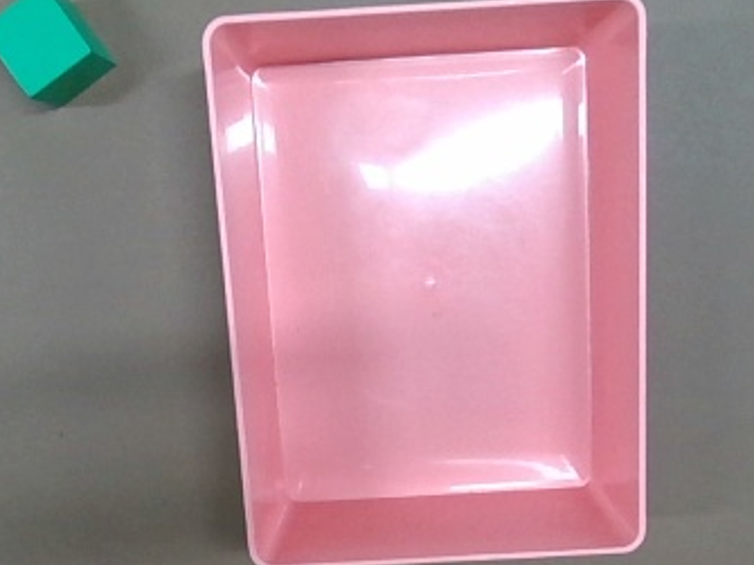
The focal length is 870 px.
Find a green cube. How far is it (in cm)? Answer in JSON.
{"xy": [50, 50], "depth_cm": 52.2}
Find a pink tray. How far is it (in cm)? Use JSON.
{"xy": [431, 165], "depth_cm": 58.0}
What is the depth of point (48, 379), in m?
0.61
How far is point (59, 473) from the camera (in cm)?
62.7
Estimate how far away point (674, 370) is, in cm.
60.6
